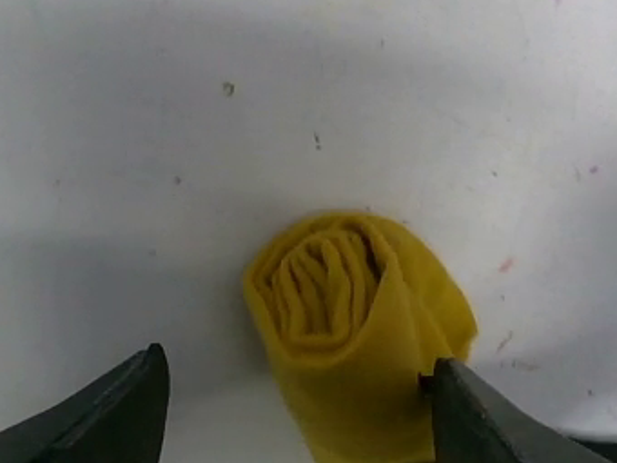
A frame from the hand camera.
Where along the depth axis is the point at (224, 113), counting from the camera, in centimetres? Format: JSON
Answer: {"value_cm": 16.1}
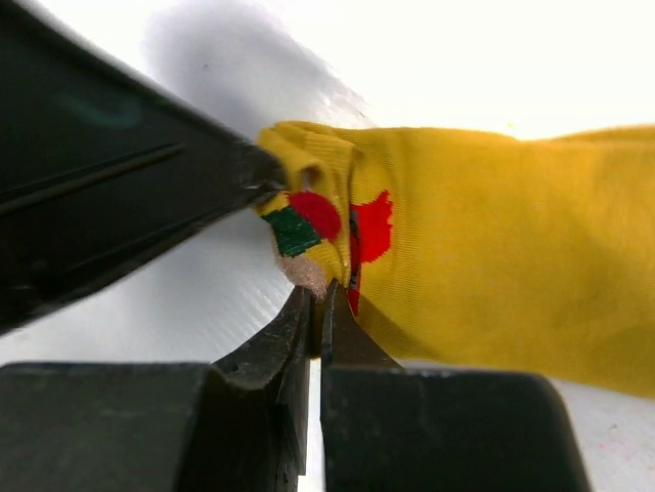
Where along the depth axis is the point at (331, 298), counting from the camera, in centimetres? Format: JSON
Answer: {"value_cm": 12.4}
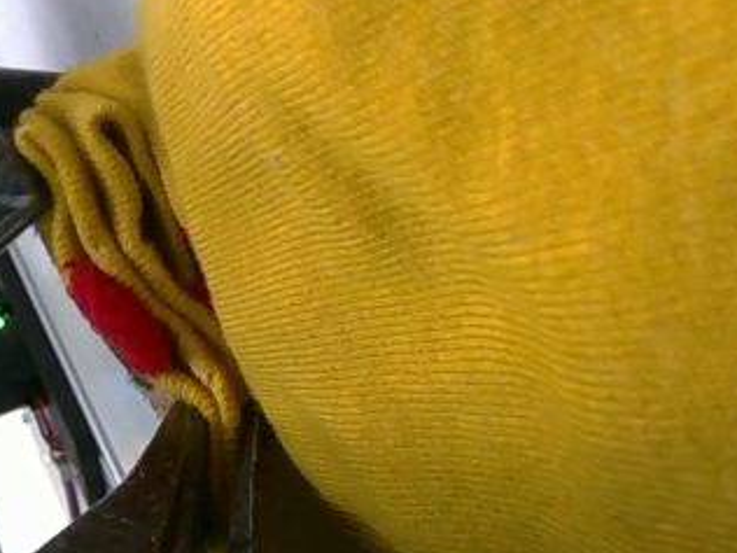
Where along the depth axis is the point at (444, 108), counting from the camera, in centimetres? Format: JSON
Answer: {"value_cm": 7.3}
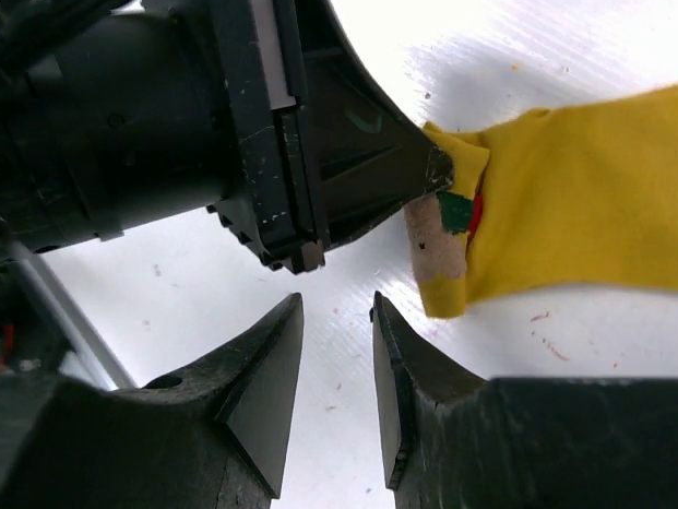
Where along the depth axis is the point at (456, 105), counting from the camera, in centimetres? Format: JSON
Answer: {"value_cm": 21.4}
